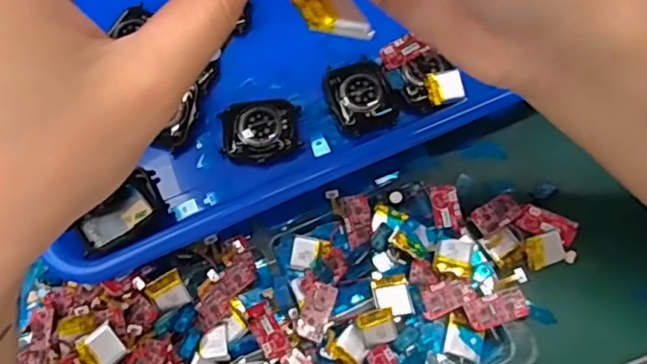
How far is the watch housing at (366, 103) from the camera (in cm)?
34.7
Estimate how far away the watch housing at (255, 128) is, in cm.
34.4
